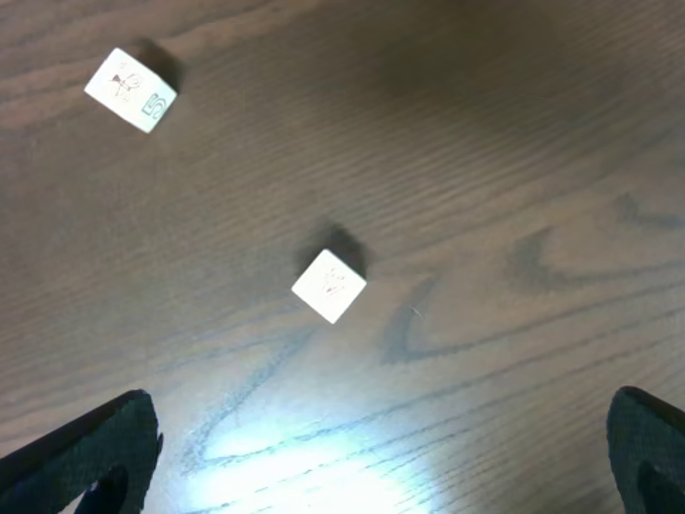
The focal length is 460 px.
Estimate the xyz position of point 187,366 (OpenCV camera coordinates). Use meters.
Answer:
(-0.094, 0.067, 0.289)

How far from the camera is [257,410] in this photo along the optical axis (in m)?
0.287

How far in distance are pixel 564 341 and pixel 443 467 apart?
10.9 centimetres

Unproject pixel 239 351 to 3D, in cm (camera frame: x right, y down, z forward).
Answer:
(-6.3, 5.8, 28.8)

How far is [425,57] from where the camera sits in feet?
0.947

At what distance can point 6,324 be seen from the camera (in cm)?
29.2

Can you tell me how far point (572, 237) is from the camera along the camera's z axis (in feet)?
0.929

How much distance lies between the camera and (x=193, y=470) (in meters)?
0.288

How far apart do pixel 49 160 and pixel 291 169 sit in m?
0.148

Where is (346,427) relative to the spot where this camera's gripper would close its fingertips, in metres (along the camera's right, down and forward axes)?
(-0.004, 0.070, 0.191)

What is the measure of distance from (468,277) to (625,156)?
0.423 ft

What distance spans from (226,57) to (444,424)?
0.265 metres

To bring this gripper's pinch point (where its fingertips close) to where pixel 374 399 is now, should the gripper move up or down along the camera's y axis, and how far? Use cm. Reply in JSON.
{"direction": "down", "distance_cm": 5.3}

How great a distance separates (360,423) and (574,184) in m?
0.201

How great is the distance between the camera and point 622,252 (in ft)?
0.926

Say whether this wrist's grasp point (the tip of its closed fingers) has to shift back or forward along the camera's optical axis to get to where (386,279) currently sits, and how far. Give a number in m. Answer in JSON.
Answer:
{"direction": "forward", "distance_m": 0.192}

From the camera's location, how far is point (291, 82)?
29.1 cm

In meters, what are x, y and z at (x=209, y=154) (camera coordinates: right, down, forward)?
(-0.082, -0.063, 0.291)

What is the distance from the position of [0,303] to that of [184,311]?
110 millimetres

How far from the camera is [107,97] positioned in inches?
10.33

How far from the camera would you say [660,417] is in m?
0.075

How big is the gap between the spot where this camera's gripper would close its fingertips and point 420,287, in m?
0.196
